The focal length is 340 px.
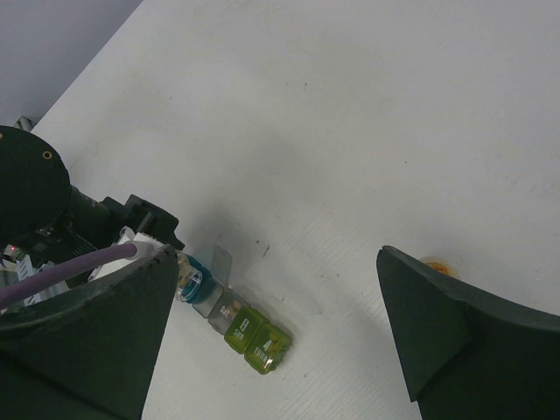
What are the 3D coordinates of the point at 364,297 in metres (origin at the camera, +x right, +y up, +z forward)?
(0.077, -0.080, 0.317)

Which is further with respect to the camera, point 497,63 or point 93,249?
point 497,63

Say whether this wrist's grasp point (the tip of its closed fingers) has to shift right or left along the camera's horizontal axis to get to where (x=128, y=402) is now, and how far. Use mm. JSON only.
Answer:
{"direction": "left", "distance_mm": 44}

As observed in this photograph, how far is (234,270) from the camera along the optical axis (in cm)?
38.7

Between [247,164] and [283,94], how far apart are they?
0.344 ft

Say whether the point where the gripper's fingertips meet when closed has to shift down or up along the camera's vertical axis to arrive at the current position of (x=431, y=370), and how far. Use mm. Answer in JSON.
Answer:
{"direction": "down", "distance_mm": 28}

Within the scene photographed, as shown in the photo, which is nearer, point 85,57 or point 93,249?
point 93,249

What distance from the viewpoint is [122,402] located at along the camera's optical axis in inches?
3.85

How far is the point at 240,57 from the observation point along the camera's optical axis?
1.641ft

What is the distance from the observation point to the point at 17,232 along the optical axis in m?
0.17

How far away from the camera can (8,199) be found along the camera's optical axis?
16.9cm

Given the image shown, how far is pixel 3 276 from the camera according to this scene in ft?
1.93

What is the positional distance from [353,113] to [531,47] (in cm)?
17.6

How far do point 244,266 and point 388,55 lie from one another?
0.963ft

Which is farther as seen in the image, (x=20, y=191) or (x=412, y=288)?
(x=20, y=191)

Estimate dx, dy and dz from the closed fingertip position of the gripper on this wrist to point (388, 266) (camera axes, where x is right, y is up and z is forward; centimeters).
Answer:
(4.4, -0.4, -1.5)

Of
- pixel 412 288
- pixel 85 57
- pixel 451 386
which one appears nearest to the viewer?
pixel 451 386

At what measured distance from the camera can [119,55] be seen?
65.7 cm

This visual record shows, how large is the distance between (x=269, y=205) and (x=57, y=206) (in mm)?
238

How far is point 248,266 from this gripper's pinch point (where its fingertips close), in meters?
0.24

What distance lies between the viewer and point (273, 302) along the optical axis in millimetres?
355

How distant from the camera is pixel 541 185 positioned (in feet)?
0.93

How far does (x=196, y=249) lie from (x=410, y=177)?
260 mm

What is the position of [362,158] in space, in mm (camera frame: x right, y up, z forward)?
(87, 57, 363)

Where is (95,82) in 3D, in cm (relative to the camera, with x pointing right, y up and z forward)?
(-36.4, 25.5, 66.2)

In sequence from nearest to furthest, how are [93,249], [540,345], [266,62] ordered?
[540,345]
[93,249]
[266,62]

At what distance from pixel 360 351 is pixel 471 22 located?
1.175 ft
